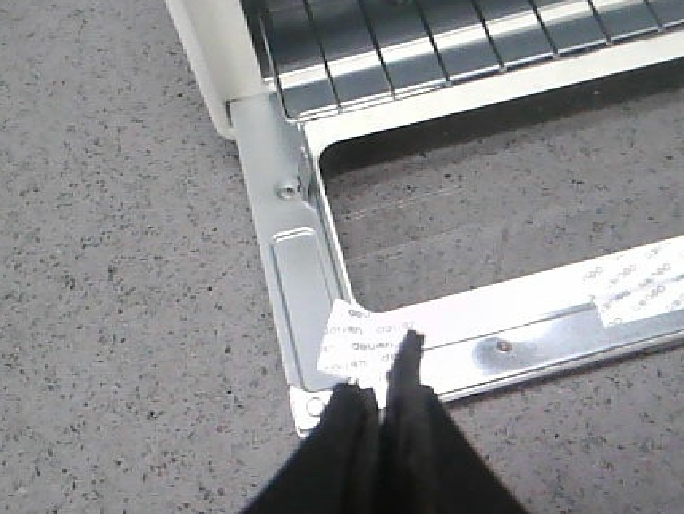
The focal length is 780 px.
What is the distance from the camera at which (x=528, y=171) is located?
1.231ft

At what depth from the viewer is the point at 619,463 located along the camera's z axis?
0.300m

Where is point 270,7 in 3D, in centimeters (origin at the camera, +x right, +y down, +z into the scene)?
(-3.5, -12.3, 39.0)

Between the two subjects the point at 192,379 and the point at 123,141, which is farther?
the point at 123,141

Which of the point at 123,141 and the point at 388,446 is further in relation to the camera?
the point at 123,141

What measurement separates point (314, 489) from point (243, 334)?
10.46 inches

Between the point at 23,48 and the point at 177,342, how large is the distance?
0.220m

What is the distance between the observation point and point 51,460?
0.330 metres

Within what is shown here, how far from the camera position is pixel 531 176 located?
0.373m

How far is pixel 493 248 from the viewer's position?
356 millimetres

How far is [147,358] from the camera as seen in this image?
349 mm

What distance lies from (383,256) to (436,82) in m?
0.083

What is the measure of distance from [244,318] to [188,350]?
0.090 feet

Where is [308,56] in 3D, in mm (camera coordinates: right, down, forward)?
(-16, -94, 371)

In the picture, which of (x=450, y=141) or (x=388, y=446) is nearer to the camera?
(x=388, y=446)

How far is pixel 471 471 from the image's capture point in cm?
9.1

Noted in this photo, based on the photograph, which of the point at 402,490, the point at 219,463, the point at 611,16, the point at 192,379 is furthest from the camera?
the point at 611,16

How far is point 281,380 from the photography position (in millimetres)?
336

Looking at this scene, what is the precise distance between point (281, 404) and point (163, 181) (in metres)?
0.137

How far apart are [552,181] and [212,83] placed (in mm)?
164

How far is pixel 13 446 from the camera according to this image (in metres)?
0.335

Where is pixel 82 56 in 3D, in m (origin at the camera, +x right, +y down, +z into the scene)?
(-0.145, -0.112, 0.453)

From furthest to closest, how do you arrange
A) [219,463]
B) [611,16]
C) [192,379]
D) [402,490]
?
1. [611,16]
2. [192,379]
3. [219,463]
4. [402,490]
